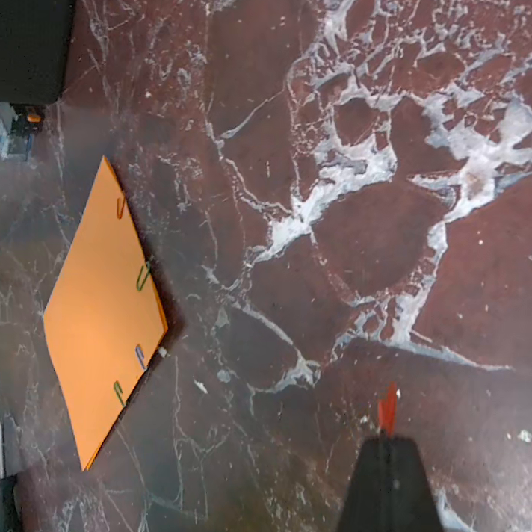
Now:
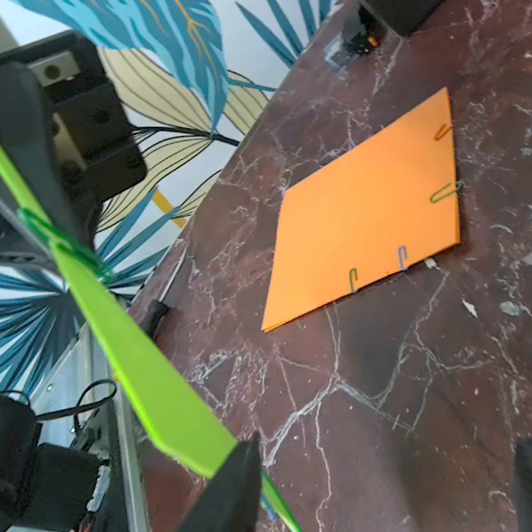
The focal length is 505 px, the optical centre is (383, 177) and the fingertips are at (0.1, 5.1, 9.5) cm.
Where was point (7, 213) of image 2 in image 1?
out of view
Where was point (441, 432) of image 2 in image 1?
[224, 511]
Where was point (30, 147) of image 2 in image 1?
out of view
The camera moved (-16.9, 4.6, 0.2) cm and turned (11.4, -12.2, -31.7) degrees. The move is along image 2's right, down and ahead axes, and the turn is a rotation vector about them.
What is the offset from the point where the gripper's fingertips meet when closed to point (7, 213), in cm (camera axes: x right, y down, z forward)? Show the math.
In image 1: out of view, so can't triangulate
Depth ≈ 16.4 cm
Right of the camera = (x − centre x) × depth / focal length = (7 − 383) × 16.4 / 505 = -12.2 cm
Down from the camera = (y − centre y) × depth / focal length = (213 − 177) × 16.4 / 505 = 1.2 cm
Offset = (right, down, depth) − fingertips = (-12.2, 1.2, 16.4) − (0.1, 5.1, 9.5) = (-12.3, -3.9, 6.9) cm
If I closed now, would that point be between the fingertips? no
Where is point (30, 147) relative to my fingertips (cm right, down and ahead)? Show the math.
In image 1: out of view, so can't triangulate
Depth ≈ 17.6 cm
Right of the camera = (x − centre x) × depth / focal length = (30 − 383) × 17.6 / 505 = -12.3 cm
Down from the camera = (y − centre y) × depth / focal length = (147 − 177) × 17.6 / 505 = -1.0 cm
Offset = (right, down, depth) − fingertips = (-12.3, -1.0, 17.6) − (0.1, 5.1, 9.5) = (-12.4, -6.1, 8.1) cm
If I closed now, would that point be between the fingertips? no
